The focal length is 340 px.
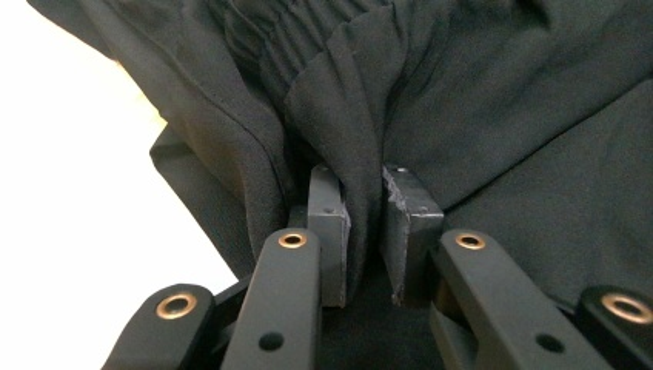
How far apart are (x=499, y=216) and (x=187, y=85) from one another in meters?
0.12

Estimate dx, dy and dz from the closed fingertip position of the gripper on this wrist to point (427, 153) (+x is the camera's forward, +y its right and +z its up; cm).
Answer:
(0.8, 2.6, 1.3)

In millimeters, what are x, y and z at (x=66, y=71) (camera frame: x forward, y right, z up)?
(145, -113, 50)

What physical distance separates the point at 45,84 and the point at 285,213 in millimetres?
127

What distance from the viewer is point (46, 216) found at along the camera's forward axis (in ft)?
0.41

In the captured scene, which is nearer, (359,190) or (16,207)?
(359,190)

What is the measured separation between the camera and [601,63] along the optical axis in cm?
14.0

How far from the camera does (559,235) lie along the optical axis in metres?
0.12

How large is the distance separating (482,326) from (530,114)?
0.10 meters

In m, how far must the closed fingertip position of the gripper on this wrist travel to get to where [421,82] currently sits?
0.04

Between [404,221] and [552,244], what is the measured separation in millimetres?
76

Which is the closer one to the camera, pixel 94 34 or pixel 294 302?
pixel 294 302

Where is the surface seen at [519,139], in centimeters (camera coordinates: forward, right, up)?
(12.5, 7.3, 1.7)

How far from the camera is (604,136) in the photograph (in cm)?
13.7

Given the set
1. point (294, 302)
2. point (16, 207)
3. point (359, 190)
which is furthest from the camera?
point (16, 207)

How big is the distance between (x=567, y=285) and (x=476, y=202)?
4.0cm

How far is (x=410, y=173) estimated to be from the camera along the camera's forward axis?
99mm

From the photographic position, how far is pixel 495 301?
0.184 ft

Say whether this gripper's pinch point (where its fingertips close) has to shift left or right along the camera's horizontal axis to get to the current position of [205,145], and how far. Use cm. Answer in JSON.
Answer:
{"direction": "left", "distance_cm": 4.8}

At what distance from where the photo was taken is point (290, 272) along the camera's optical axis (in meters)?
0.06

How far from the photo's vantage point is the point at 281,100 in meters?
0.10

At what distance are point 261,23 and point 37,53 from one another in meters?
0.12

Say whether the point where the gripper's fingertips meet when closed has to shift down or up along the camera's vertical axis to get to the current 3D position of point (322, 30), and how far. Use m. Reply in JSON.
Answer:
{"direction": "up", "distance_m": 0.045}

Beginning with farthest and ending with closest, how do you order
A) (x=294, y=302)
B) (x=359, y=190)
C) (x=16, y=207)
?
1. (x=16, y=207)
2. (x=359, y=190)
3. (x=294, y=302)

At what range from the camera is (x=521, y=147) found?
125mm

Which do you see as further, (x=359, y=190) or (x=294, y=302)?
(x=359, y=190)

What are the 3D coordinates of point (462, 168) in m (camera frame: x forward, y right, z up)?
(0.120, 0.049, 0.006)
